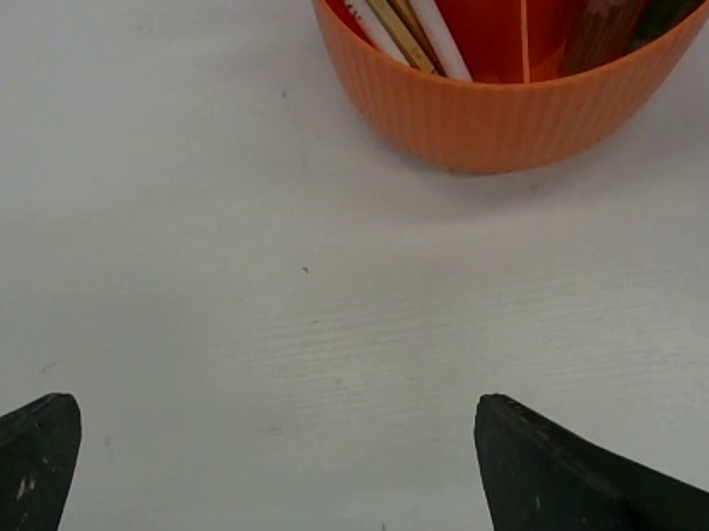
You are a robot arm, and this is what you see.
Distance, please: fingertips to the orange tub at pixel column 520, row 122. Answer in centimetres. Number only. 13.8
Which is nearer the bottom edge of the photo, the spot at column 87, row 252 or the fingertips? the fingertips
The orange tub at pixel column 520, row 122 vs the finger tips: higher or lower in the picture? higher
